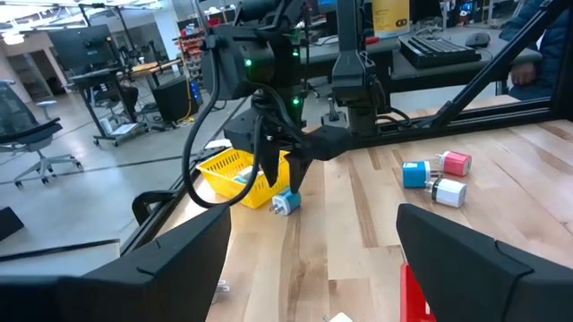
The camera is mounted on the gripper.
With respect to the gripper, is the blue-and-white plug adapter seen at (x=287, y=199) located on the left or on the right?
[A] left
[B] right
A
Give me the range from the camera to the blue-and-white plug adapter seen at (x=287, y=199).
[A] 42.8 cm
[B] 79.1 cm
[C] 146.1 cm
A
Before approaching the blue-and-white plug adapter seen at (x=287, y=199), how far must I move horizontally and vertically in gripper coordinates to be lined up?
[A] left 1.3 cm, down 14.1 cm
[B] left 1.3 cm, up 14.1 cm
A
